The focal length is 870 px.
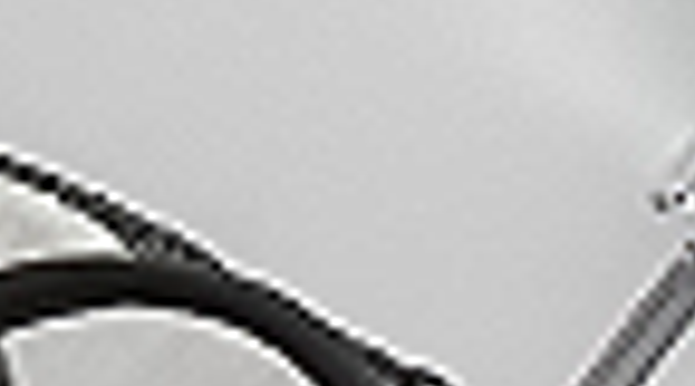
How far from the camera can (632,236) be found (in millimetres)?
1446

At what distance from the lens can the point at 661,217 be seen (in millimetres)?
1498

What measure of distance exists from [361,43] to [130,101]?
21.0cm

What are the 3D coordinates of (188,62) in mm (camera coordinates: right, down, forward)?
(-103, -85, 550)

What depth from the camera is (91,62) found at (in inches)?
19.54

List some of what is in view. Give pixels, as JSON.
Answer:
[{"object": "dark loop handle", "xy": [120, 303]}]

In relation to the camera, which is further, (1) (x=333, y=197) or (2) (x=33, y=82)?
(1) (x=333, y=197)

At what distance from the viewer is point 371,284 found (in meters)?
0.91

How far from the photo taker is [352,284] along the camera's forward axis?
2.894ft

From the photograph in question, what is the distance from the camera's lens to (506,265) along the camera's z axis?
1136mm

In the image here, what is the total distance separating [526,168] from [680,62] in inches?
12.13

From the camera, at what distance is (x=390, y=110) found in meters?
0.76

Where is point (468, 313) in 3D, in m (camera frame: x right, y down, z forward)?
(0.148, 0.151, 1.139)

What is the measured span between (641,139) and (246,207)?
2.404 ft

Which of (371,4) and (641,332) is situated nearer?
(371,4)

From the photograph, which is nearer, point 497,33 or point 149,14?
point 149,14

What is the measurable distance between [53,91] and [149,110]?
76mm

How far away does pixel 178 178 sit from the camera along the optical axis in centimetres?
60.7
